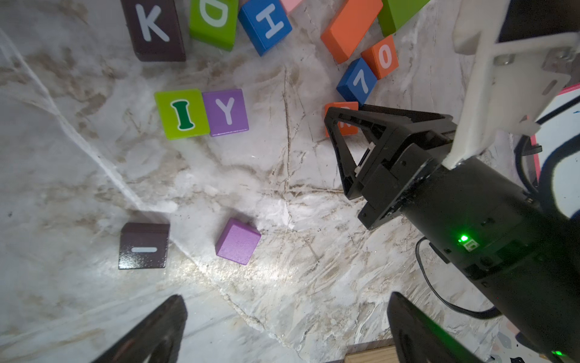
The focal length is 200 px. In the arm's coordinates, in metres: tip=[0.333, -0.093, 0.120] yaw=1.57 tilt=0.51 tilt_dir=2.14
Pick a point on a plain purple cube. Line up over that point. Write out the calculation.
Plain purple cube: pixel (240, 237)
Where the gripper would land: (241, 230)
Offset right in the picture ≈ -0.001 m
Offset up in the picture ≈ -0.007 m
Picture right, in the arm's axes = (cos(yaw), sin(yaw)) = (cos(1.57), sin(1.57)) = (0.001, 1.000)
Picture up, in the arm's axes = (-sin(yaw), cos(yaw)) = (-1.000, 0.001)
Move = offset right * picture right + offset up * picture up = -0.001 * (0.001, 1.000) + (-0.007) * (-1.000, 0.001) = (0.007, -0.001) m
New position = tip + move = (0.333, -0.093) + (0.007, -0.001) = (0.340, -0.094) m
Distance to move = sqrt(0.007^2 + (-0.001)^2) = 0.007 m
Already lined up (within 0.02 m)? 0.007 < 0.02, so yes
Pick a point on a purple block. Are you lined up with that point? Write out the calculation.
Purple block: pixel (224, 102)
Where the gripper would land: (241, 230)
Offset right in the picture ≈ -0.008 m
Offset up in the picture ≈ 0.096 m
Picture right, in the arm's axes = (cos(yaw), sin(yaw)) = (cos(1.57), sin(1.57)) = (0.001, 1.000)
Picture up, in the arm's axes = (-sin(yaw), cos(yaw)) = (-1.000, 0.001)
Move = offset right * picture right + offset up * picture up = -0.008 * (0.001, 1.000) + 0.096 * (-1.000, 0.001) = (-0.096, -0.008) m
New position = tip + move = (0.333, -0.093) + (-0.096, -0.008) = (0.237, -0.101) m
Distance to move = sqrt((-0.096)^2 + (-0.008)^2) = 0.096 m
Lined up (within 0.02 m)? 0.096 >= 0.02, so no
